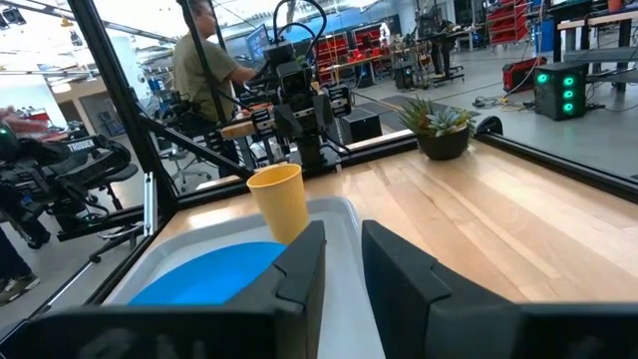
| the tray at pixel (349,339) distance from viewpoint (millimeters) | 323 |
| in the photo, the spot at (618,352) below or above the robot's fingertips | below |
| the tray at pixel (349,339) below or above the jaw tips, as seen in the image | below |
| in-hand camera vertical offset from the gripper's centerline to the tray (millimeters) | down by 208 |
